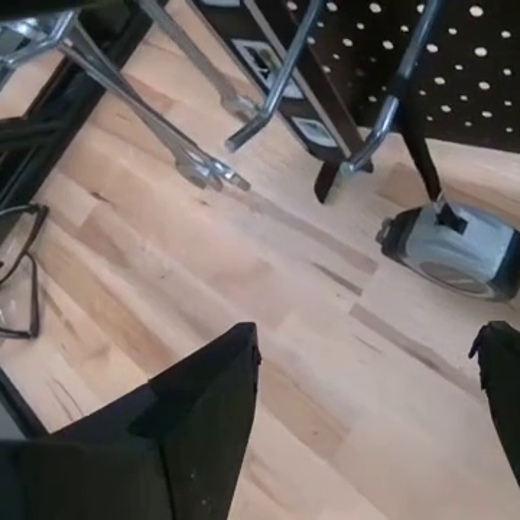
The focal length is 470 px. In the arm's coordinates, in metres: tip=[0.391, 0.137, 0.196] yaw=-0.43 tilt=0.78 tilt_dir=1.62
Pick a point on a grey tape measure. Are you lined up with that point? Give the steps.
Grey tape measure: pixel (454, 249)
Spot straight below the gripper: (485, 385)
Error right in the image: about 0.003 m
Error up in the image: about 0.055 m
Image right, in the arm's axes = (cos(yaw), sin(yaw)) = (cos(-0.43), sin(-0.43)) = (0.909, -0.417)
Image up, in the arm's axes = (-sin(yaw), cos(yaw)) = (0.417, 0.909)
Move = error right * image right + error up * image up = 0.003 * (0.909, -0.417) + 0.055 * (0.417, 0.909) = (0.026, 0.049) m
Target = tip + move = (0.391, 0.137) + (0.026, 0.049) = (0.417, 0.186) m
Length of the move = sqrt(0.026^2 + 0.049^2) = 0.055 m
Lined up (within 0.02 m)? 0.055 >= 0.02, so no
